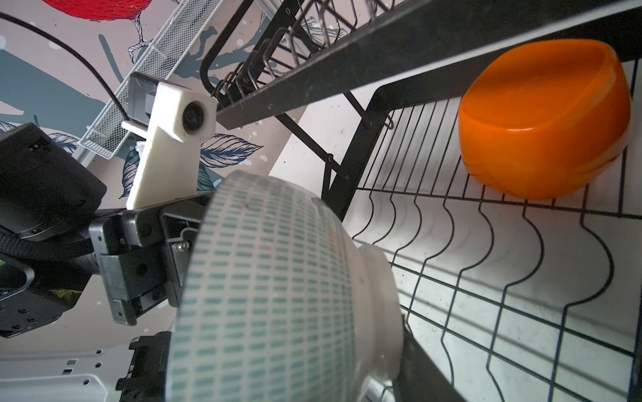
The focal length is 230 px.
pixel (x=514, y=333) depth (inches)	7
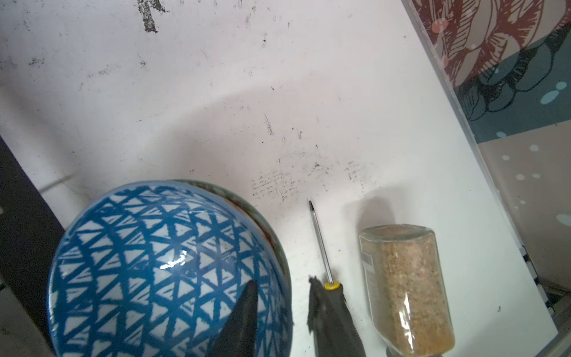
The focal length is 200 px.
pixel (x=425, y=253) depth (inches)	6
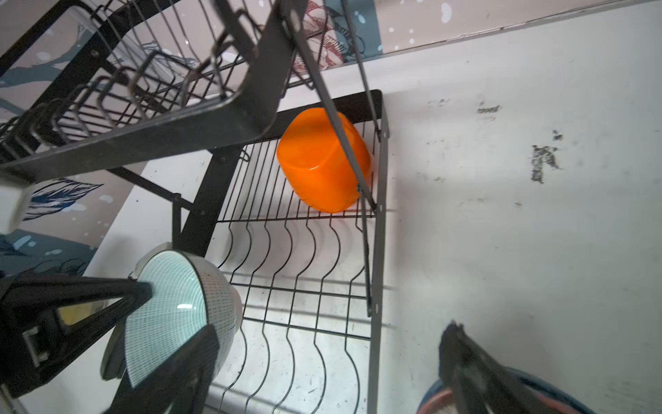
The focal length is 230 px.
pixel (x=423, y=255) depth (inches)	11
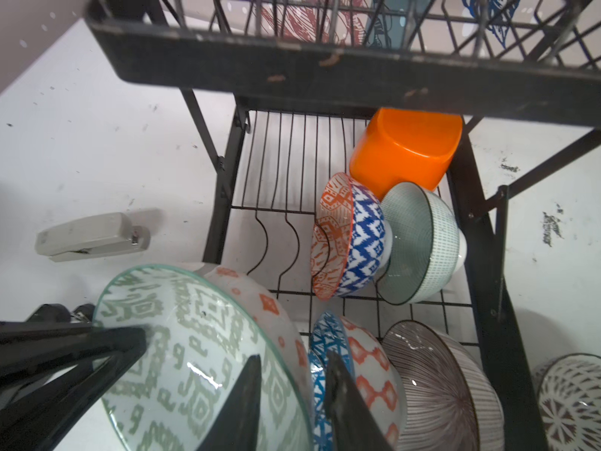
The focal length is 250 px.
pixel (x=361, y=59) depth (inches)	3
